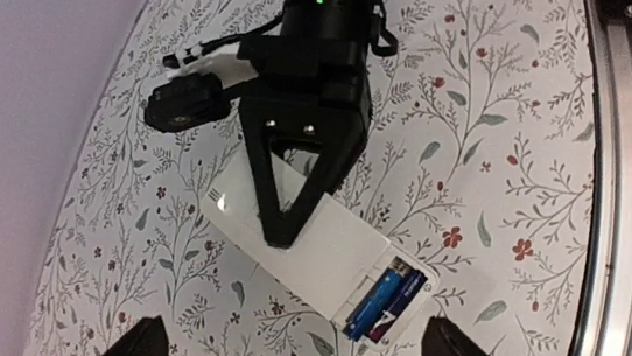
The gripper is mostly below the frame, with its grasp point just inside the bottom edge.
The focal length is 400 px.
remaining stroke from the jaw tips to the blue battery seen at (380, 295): 79 mm.
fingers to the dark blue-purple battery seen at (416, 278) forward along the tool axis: 82 mm.
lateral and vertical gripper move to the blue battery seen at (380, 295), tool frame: Right by 45 mm and down by 69 mm.
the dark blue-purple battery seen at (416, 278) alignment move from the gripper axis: Right by 64 mm and down by 60 mm.
